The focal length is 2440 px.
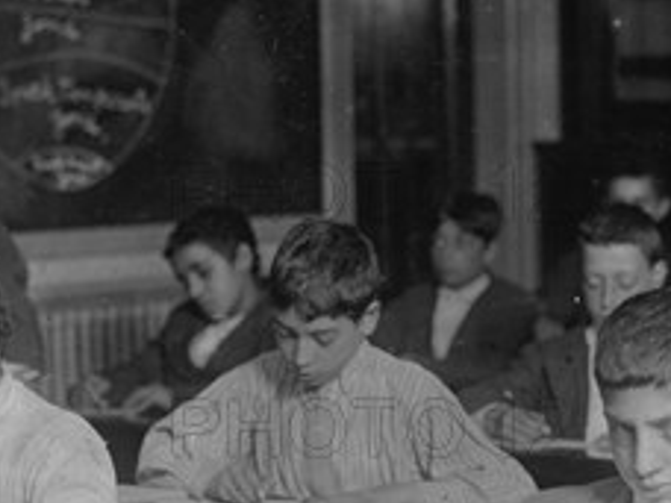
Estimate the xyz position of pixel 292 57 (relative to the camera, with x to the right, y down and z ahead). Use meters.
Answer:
(-0.14, -0.62, 7.82)

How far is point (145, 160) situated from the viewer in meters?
7.30

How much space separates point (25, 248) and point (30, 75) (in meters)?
0.49

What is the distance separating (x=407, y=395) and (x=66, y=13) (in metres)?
3.10

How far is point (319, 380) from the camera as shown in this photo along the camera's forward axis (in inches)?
168

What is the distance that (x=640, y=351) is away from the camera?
102 inches

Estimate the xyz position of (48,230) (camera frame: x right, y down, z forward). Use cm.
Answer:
(-82, -6, 699)

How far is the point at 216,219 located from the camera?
6.18 m

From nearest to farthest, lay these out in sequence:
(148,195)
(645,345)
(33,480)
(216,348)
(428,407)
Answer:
1. (645,345)
2. (33,480)
3. (428,407)
4. (216,348)
5. (148,195)

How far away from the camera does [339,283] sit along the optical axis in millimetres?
4188

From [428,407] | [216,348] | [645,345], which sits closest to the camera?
[645,345]

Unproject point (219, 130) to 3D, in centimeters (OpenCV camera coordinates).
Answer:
(-36, -37, 755)

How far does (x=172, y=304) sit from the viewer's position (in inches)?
289

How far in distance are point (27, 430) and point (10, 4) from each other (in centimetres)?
370

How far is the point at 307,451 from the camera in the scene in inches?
170

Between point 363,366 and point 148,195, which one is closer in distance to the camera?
point 363,366

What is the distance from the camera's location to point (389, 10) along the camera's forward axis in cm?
833

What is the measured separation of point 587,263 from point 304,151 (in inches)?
96.9

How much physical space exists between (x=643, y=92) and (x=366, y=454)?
411 centimetres

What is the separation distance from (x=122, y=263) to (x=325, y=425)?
9.88ft

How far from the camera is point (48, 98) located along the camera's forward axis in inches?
275

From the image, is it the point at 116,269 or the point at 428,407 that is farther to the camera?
the point at 116,269

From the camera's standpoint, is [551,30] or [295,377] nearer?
[295,377]
